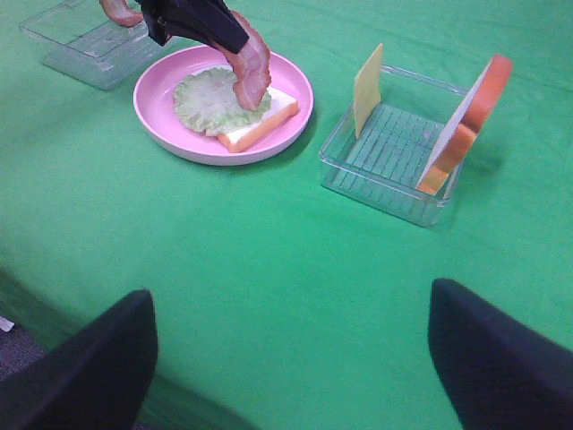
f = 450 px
**Question:** What forward advance puts the fingertips level with the bacon located at (249,64)? No need to be exact. Use a full sentence.
**Answer:** Along the tool axis, the bacon located at (249,64) sits beyond the tool tip by 37 cm.

**Question:** Say whether the arm needs to shift left or right to align with the bacon located at (249,64). Use a full sentence.
**Answer:** Aligning the TCP with the bacon located at (249,64) requires a shift to the left.

**Question:** How far should the fingers shift up or down, in the wrist frame, to be in line with the bacon located at (249,64)? No need to be exact. Use a full sentence.
**Answer:** Seen from the wrist camera, the bacon located at (249,64) sits off the gripper axis vertically, at 4 cm up.

